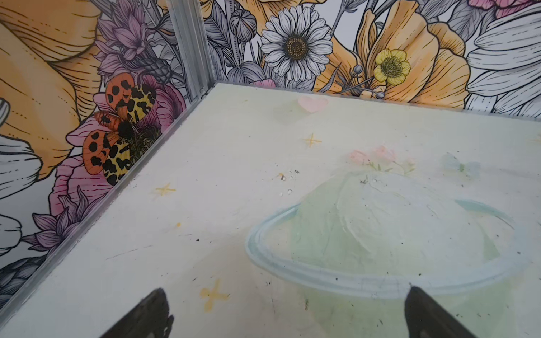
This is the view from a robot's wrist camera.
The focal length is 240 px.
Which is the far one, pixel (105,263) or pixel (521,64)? Pixel (521,64)
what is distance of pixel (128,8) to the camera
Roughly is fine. About 34 cm
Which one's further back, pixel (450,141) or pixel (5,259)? Pixel (450,141)
